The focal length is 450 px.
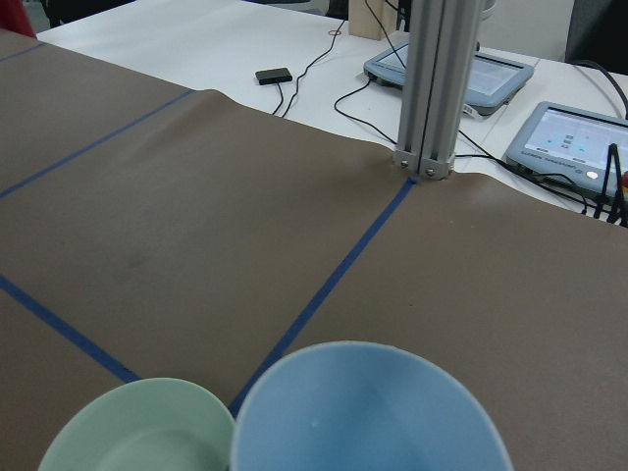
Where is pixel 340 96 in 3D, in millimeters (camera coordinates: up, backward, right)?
(265, -874, 50)

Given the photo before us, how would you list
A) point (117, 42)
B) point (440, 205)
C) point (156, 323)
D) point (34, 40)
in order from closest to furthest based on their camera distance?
point (156, 323), point (440, 205), point (34, 40), point (117, 42)

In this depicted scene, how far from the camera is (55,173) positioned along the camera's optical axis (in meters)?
0.568

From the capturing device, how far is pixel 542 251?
17.70 inches

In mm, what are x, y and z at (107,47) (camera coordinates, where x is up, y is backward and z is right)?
(441, -1068, -489)

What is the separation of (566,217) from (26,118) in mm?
744

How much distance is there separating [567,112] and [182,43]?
2.783ft

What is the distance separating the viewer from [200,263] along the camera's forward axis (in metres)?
0.448

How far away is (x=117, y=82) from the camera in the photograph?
0.760 metres

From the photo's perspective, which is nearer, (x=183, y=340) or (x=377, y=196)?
(x=183, y=340)

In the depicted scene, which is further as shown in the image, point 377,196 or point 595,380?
point 377,196

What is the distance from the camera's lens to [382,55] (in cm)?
95.3

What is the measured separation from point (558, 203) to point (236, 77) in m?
0.657

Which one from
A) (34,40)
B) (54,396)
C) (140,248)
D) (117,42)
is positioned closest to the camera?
(54,396)

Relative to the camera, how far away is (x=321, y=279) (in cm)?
43.0

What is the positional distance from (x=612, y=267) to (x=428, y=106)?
0.801 ft

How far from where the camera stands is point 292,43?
1074mm

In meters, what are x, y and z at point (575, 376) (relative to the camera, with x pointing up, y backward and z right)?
(-0.111, -0.351, 0.203)

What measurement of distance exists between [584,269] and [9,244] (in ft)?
1.900

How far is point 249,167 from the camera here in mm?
568

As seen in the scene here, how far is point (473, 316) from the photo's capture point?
0.394 metres

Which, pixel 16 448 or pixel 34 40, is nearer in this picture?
pixel 16 448

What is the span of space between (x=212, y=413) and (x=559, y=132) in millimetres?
707
